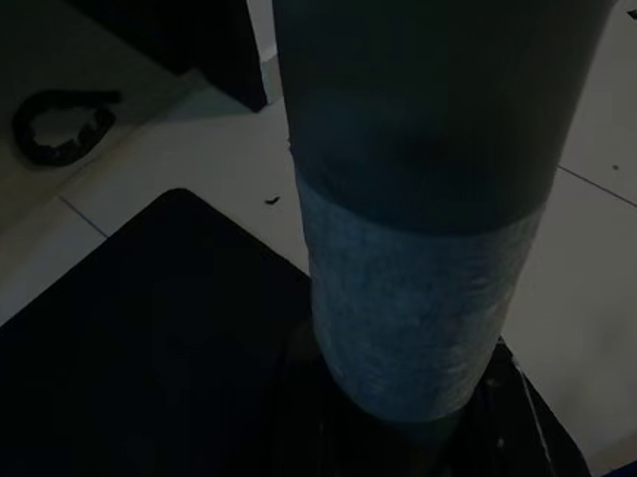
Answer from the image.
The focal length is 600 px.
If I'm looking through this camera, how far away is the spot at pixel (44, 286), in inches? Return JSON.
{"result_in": 38.4}

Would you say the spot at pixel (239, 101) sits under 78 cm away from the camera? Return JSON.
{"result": false}

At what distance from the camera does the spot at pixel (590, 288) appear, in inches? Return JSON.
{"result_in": 33.2}

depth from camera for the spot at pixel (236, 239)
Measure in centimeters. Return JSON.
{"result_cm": 97.5}

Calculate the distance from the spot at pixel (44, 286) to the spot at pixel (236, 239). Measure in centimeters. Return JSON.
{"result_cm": 31.7}

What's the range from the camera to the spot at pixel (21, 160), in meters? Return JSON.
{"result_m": 1.137}

